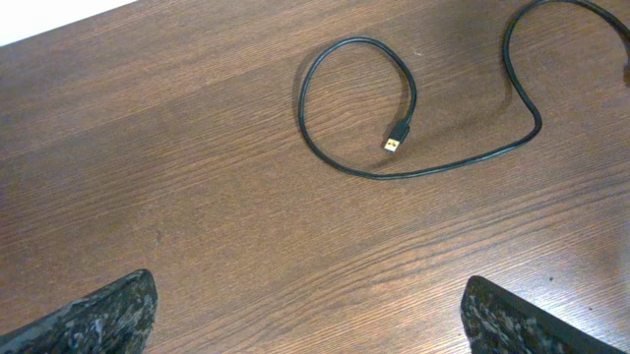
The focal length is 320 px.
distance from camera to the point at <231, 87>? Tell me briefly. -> 36.1 cm or so.
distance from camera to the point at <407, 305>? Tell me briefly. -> 30.1 cm or so.
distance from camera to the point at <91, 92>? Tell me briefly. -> 36.8 cm or so.
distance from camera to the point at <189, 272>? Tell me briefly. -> 31.7 cm or so.
